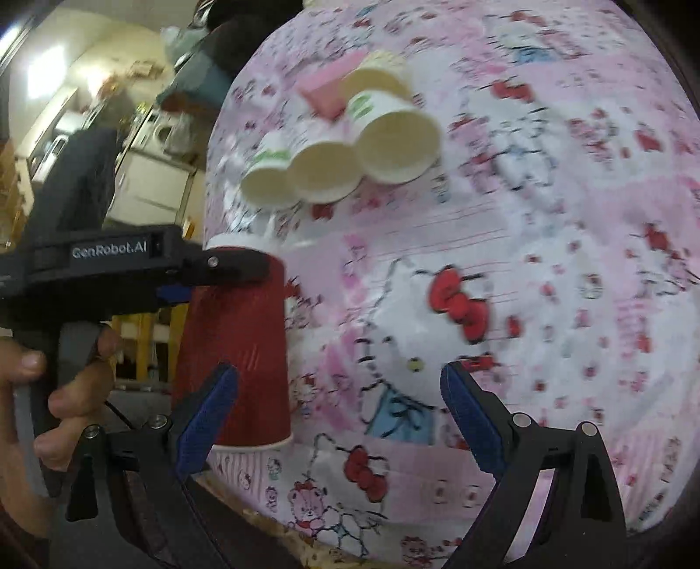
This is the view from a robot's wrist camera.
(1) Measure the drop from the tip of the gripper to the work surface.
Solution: 6.9 cm
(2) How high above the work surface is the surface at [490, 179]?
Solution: 0.0 cm
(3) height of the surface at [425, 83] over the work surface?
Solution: 1.7 cm
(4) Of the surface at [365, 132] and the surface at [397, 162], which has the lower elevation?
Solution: the surface at [397, 162]
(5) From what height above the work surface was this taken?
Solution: 17.7 cm
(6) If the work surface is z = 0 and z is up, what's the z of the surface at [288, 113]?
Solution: 3.8 cm
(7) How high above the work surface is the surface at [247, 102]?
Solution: 7.6 cm
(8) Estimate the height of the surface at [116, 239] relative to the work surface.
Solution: 17.6 cm
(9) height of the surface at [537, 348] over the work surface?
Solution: 0.0 cm
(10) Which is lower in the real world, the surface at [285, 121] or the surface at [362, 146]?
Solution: the surface at [285, 121]
